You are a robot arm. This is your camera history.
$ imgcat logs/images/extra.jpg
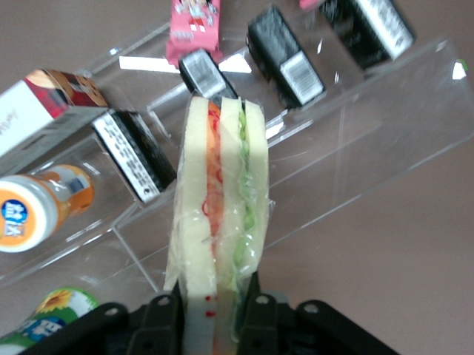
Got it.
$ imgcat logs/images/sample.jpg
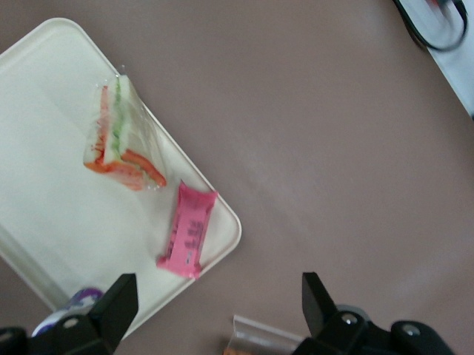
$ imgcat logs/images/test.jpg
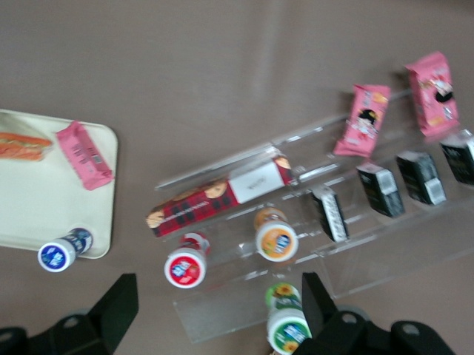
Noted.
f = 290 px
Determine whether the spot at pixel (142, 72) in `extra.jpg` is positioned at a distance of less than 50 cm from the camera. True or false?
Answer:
True.
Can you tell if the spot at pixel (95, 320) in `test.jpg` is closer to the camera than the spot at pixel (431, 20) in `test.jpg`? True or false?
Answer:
True.
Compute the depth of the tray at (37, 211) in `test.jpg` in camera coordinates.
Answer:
From where the picture was taken, the tray at (37, 211) in `test.jpg` is about 56.1 cm away.
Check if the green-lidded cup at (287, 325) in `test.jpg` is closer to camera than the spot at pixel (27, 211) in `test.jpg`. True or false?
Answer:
True.
